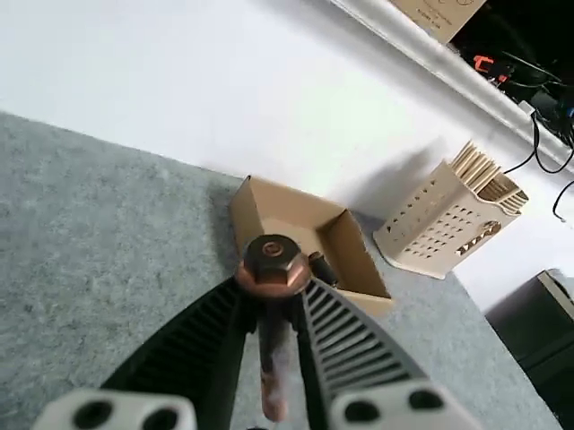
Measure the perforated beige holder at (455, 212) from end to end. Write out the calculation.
Actual span ≈ 19.2 cm
Edges: (401, 268), (499, 170)
Span in pixels = √((499 − 401)² + (268 − 170)²) = 139 px
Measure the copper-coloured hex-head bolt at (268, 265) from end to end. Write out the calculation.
Actual span ≈ 2.0 cm
Edges: (244, 254), (307, 282)
Span in pixels = √((307 − 244)² + (282 − 254)²) = 69 px
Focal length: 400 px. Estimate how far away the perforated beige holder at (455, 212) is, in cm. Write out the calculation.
Depth = focal length × actual span / span in pixels = 400 × 19.2 / 139 = 55.3 cm
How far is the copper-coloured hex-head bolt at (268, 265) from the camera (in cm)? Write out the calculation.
Depth = focal length × actual span / span in pixels = 400 × 2.0 / 69 = 11.6 cm
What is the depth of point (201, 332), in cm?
9.9
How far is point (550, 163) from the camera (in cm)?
69.0
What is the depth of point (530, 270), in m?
1.007
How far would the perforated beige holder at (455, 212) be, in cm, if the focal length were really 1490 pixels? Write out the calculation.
Depth = focal length × actual span / span in pixels = 1490 × 19.2 / 139 = 205.8 cm
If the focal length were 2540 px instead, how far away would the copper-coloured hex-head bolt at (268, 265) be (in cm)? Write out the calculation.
Depth = focal length × actual span / span in pixels = 2540 × 2.0 / 69 = 73.6 cm
